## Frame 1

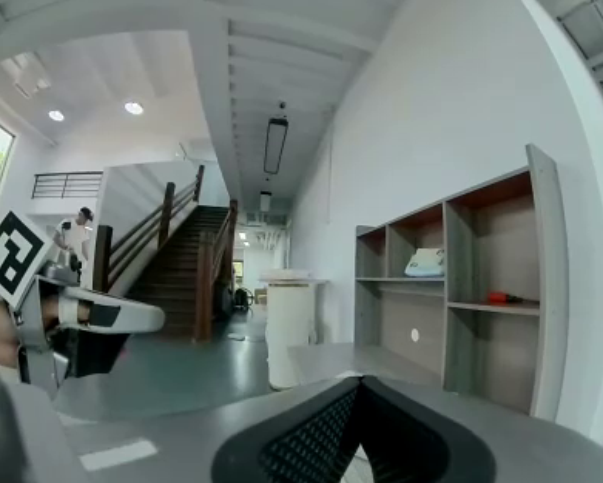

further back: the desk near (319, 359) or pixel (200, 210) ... pixel (200, 210)
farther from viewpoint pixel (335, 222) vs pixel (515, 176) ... pixel (335, 222)
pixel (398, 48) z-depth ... 1.1 m
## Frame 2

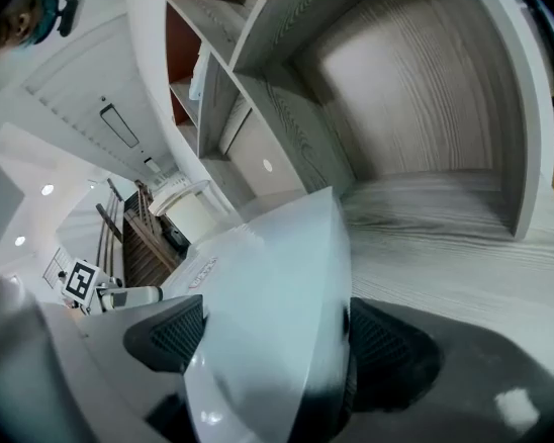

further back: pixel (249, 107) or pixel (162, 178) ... pixel (162, 178)
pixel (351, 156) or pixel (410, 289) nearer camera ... pixel (410, 289)
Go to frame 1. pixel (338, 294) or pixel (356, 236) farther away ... pixel (338, 294)
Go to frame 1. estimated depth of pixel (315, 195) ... 2.8 m
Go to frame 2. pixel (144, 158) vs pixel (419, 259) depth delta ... 2.7 m
